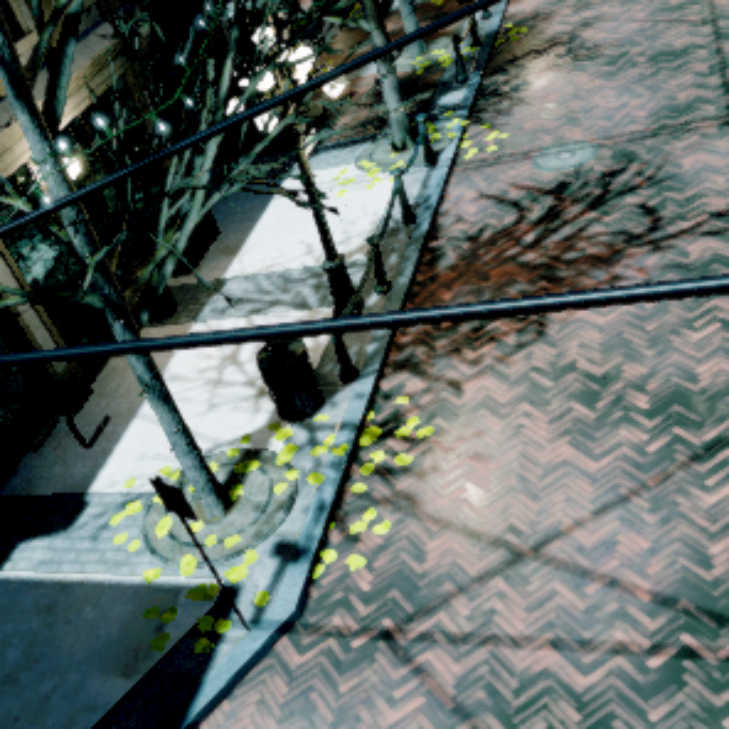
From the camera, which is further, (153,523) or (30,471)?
(30,471)

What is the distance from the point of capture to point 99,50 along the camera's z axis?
12296 millimetres

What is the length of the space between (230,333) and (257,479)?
764 cm

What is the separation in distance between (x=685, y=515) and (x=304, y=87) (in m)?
6.01

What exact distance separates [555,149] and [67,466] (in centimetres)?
948

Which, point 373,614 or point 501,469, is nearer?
point 373,614

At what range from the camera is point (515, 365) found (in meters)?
9.68

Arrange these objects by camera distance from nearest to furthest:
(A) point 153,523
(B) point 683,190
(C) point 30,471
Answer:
1. (A) point 153,523
2. (C) point 30,471
3. (B) point 683,190

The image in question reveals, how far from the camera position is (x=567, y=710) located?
591 cm

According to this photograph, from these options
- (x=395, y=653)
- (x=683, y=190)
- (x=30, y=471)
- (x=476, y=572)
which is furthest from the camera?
(x=683, y=190)

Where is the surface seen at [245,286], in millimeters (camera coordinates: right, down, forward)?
(-1961, -1142, 12964)

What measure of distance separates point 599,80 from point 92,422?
37.3ft

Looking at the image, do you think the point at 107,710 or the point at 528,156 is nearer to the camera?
the point at 107,710

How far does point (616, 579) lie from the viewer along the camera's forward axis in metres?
6.82

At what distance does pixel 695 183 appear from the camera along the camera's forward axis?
39.5 ft

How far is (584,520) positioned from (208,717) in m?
3.95

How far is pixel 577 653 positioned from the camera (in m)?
6.30

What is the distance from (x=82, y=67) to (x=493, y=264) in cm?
648

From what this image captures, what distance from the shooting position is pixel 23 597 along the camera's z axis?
830 cm

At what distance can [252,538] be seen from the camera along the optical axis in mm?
8133

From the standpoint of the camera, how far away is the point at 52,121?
6405 millimetres

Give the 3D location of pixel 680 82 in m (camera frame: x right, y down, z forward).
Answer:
(5.36, -4.64, 14.98)

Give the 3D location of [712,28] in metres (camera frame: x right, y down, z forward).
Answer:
(6.45, -6.06, 16.57)
